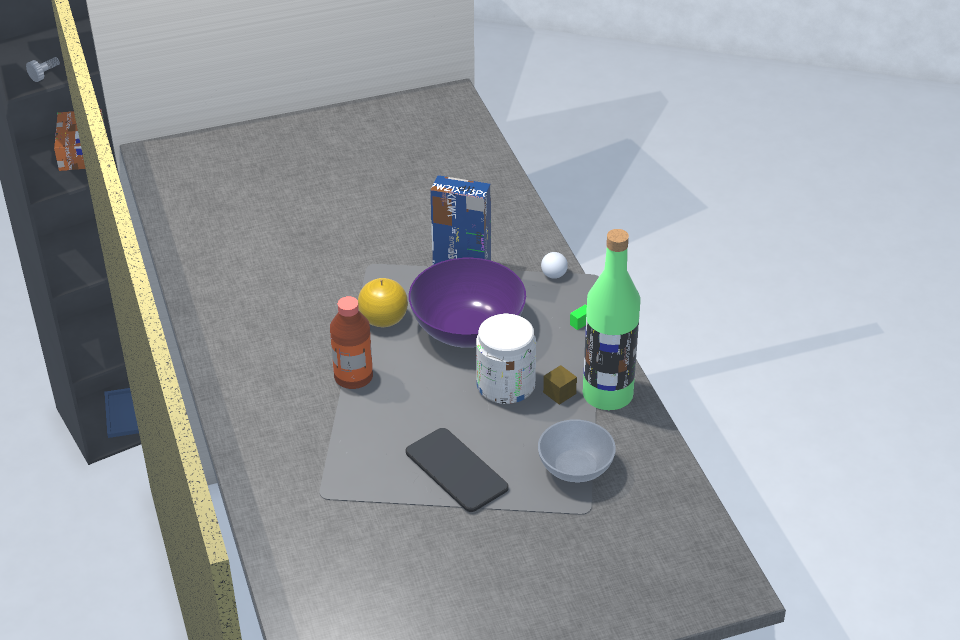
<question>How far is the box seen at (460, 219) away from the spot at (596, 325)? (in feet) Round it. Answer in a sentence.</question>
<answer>The Euclidean distance from the box seen at (460, 219) to the spot at (596, 325) measures 1 ft.</answer>
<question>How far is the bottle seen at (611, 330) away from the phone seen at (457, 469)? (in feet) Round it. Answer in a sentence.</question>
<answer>The Euclidean distance from the bottle seen at (611, 330) to the phone seen at (457, 469) measures 1 ft.</answer>
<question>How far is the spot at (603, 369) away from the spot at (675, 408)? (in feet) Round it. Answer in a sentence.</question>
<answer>The Euclidean distance from the spot at (603, 369) to the spot at (675, 408) measures 5 ft.</answer>
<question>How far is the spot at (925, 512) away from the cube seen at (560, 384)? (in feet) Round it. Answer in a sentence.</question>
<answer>The Euclidean distance from the spot at (925, 512) to the cube seen at (560, 384) measures 5 ft.</answer>
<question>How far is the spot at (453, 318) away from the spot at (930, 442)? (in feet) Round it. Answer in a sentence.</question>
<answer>The Euclidean distance from the spot at (453, 318) to the spot at (930, 442) measures 5 ft.</answer>
